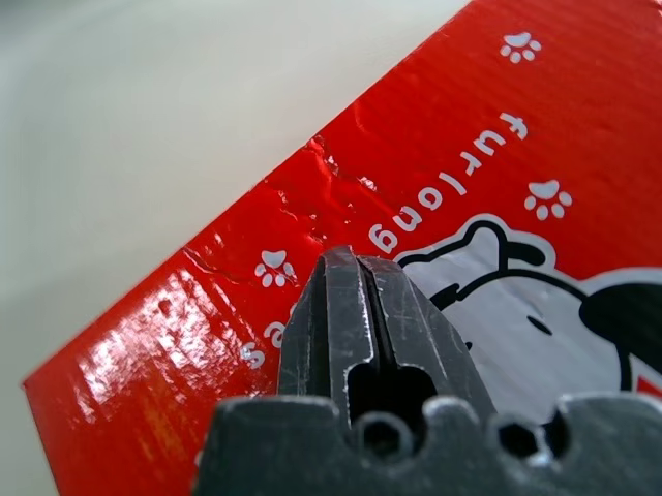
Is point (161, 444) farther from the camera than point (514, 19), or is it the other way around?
Measured from the camera, the farther of point (161, 444) and point (514, 19) is point (514, 19).

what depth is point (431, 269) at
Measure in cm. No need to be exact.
From where the picture was taken, point (431, 269) is about 11cm away.

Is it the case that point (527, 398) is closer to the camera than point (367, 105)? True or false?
true

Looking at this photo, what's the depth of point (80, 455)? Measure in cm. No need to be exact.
The z-distance from the camera to point (80, 455) is 10cm.

